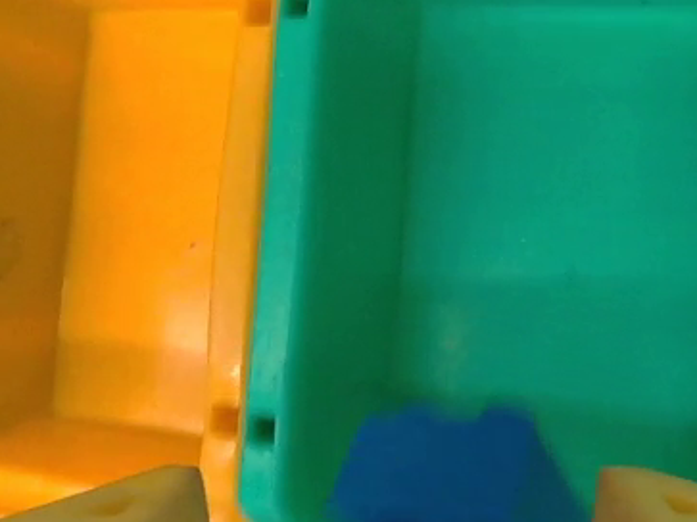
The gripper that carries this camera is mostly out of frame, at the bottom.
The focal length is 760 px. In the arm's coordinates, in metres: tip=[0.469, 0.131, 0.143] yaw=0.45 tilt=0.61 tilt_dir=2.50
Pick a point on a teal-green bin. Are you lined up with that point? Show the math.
Teal-green bin: at (598, 75)
Spot straight below the gripper: (534, 377)
Offset right in the image ≈ 0.020 m
Offset up in the image ≈ 0.086 m
Image right, in the arm's axes = (cos(yaw), sin(yaw)) = (cos(0.45), sin(0.45)) = (0.900, 0.435)
Image up, in the arm's axes = (-sin(yaw), cos(yaw)) = (-0.435, 0.900)
Move = offset right * image right + offset up * image up = 0.020 * (0.900, 0.435) + 0.086 * (-0.435, 0.900) = (-0.019, 0.086) m
Target = tip + move = (0.469, 0.131) + (-0.019, 0.086) = (0.450, 0.217) m
Distance to move = sqrt((-0.019)^2 + 0.086^2) = 0.088 m
Lined up (within 0.02 m)? 0.088 >= 0.02, so no
